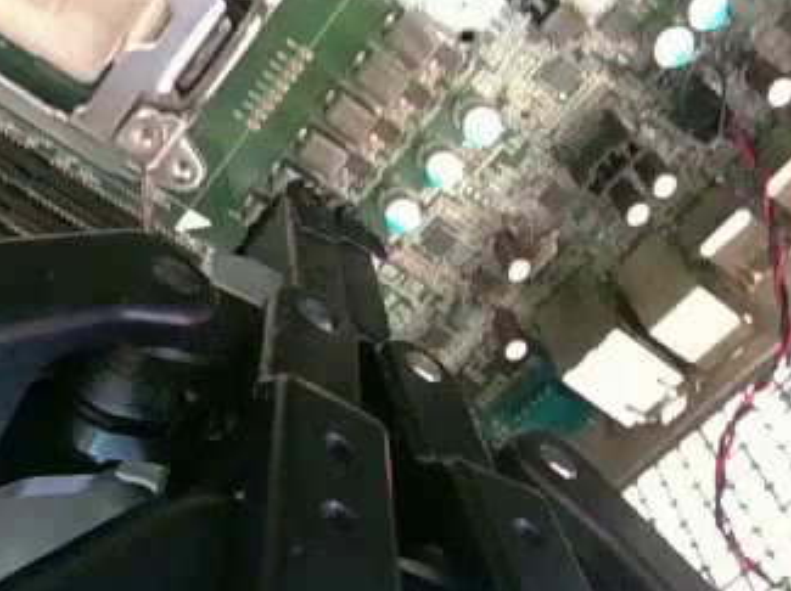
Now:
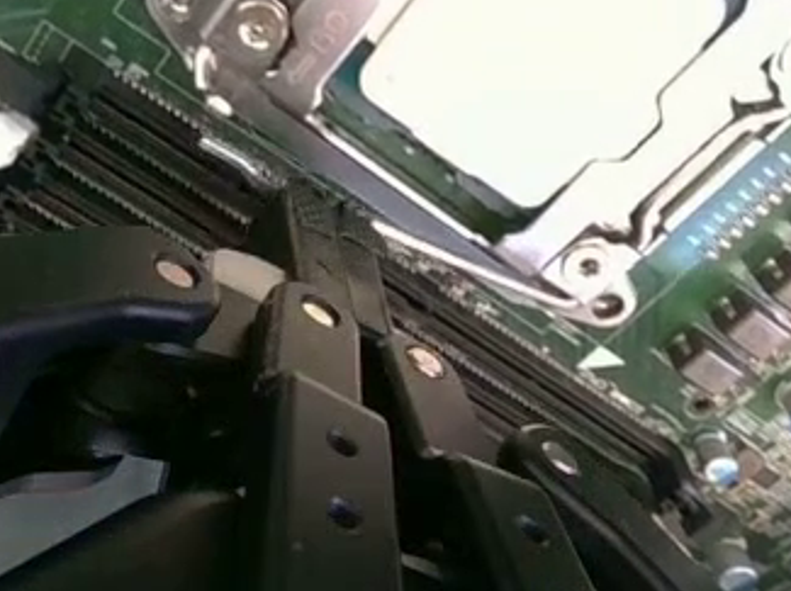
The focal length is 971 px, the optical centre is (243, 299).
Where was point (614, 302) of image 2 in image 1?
[188, 169]
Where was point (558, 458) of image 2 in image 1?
on the gripper
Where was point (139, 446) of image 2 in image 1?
on the gripper
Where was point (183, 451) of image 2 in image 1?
on the gripper
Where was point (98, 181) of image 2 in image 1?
out of view
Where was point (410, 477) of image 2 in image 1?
on the gripper
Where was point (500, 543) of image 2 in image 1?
on the gripper
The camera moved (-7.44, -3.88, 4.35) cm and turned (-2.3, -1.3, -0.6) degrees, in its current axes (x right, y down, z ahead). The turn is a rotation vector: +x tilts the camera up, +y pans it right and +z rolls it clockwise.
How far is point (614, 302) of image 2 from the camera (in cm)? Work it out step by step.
Same point in image 1: (188, 169)
Lens distortion: small
Without the rotation = (188, 169) rotated by (2.3, 1.3, 0.6) degrees = (211, 129)
Disparity in x = 211 - 614 = -403 px
Pixels from centre = 211 - 243 = -32 px
Depth = (focal length × move right - pixels from centre × move ahead) / disparity = (971 × (-7.44) - (-32) × 4.35) / (-403) = (-7224.24 - (-139.2)) / (-403) = -7085.04 / (-403) = 17.6 cm
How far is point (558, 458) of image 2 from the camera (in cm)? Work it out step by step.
Same point in image 1: it moves with the camera, so can't triangulate
Estimated depth ≈ 11.7 cm
